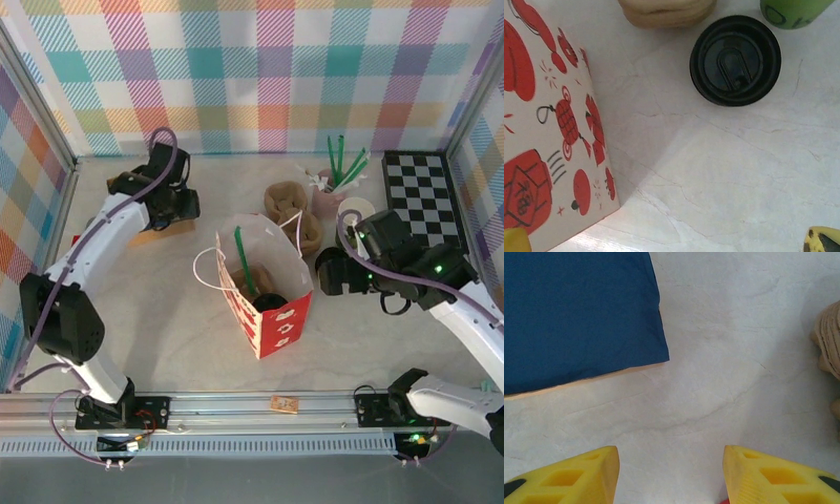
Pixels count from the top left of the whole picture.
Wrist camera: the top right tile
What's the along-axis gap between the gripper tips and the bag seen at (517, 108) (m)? around 0.08 m
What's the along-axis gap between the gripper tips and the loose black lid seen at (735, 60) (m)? around 0.23 m
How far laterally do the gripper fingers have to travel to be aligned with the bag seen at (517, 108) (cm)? left 8 cm
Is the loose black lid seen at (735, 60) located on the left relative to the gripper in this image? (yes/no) no
